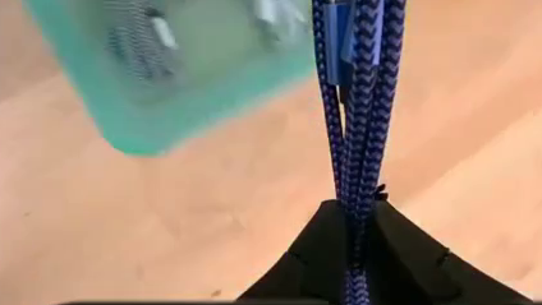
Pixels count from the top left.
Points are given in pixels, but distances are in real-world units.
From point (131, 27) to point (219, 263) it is 0.19m.
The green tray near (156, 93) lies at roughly 0.28m from the camera.
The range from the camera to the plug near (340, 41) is 0.09m.
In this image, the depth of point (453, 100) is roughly 0.36m.
